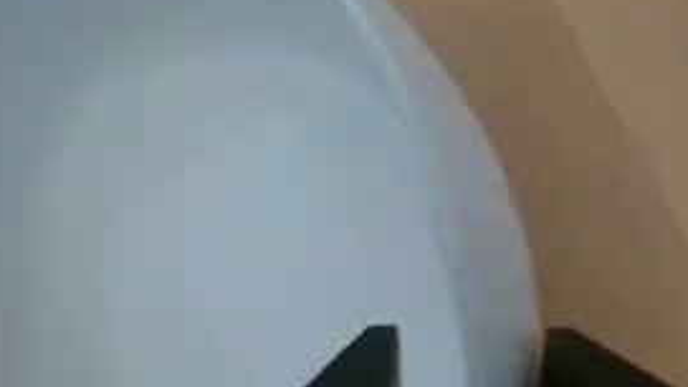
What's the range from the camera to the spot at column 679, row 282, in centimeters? Roughly 18.4 cm.
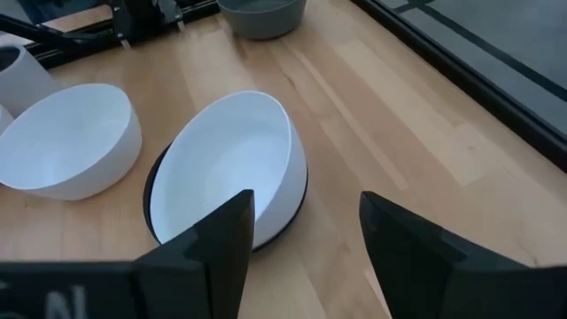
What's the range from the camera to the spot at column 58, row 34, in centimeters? Roughly 49.9 cm.
